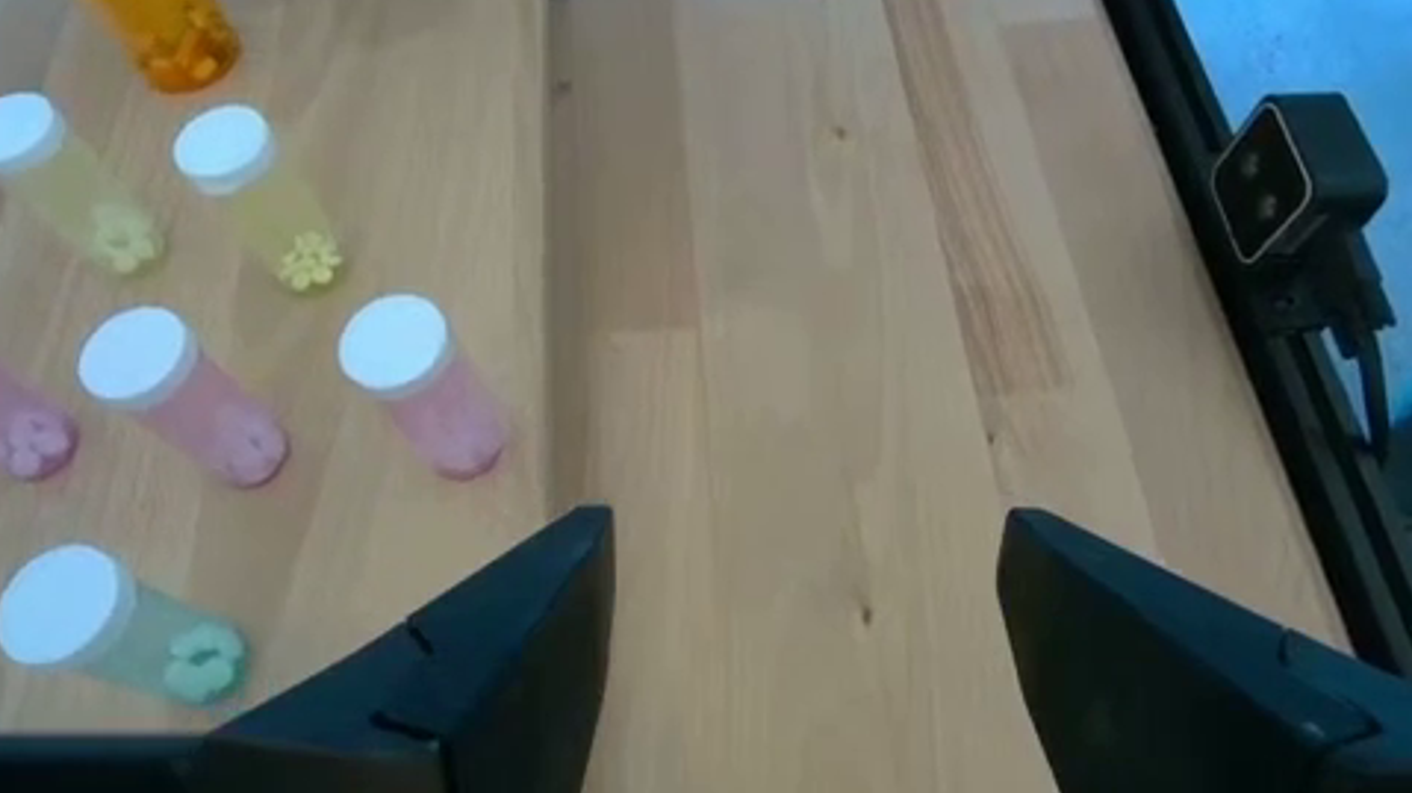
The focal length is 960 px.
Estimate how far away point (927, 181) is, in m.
0.38
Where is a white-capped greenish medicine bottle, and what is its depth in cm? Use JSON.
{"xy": [98, 626], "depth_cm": 20.4}
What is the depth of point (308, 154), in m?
0.34
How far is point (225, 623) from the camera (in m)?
0.26
